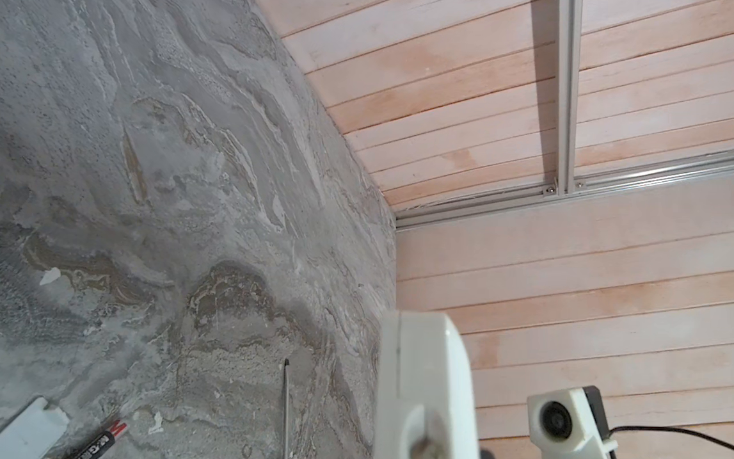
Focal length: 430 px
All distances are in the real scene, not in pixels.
Point (x=595, y=147) and point (x=303, y=32) sit about 0.56 m from each other.
The depth of point (x=560, y=226) is 0.86 m.
The distance between the lens and point (x=303, y=32) is 0.62 m.
Relative to point (x=216, y=198), point (x=371, y=120) is further back by 0.33 m.
The estimated depth of point (x=509, y=411) from the camera is 0.77 m.
Comparing point (x=64, y=50) with point (x=595, y=147), the nearer to the camera is point (x=64, y=50).
Taking depth into account, point (x=509, y=411) and point (x=216, y=198) are 0.63 m apart.
